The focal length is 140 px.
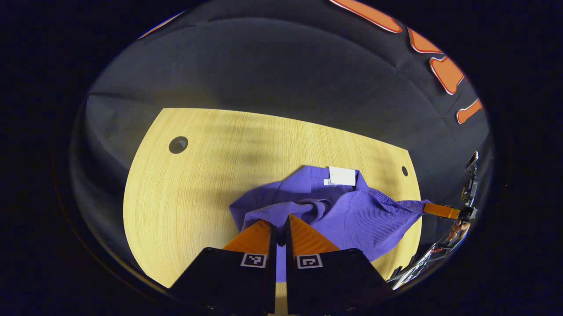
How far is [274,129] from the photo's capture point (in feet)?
1.258

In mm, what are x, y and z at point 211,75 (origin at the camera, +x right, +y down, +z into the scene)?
(-156, -214, 225)

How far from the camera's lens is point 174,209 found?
8.68 inches

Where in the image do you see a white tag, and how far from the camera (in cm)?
(341, 176), 35.5 cm

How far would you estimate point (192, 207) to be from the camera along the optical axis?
0.777 ft

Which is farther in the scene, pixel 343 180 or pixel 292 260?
pixel 343 180

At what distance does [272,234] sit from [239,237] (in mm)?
28

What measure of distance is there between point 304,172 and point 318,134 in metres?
0.158

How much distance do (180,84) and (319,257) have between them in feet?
1.409

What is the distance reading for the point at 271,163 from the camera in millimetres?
335

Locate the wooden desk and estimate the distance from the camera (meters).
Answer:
(198, 175), 0.275 meters

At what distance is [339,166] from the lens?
379 mm

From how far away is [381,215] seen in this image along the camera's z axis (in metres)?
0.265

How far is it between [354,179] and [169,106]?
620mm

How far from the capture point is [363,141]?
457 millimetres

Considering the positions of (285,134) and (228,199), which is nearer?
(228,199)

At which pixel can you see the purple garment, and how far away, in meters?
[352, 215], 0.295 meters

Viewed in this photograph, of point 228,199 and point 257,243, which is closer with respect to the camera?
point 257,243

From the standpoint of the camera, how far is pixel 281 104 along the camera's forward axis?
33.6cm

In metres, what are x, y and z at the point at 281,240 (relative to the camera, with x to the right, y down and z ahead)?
(-0.001, 0.086, 0.115)
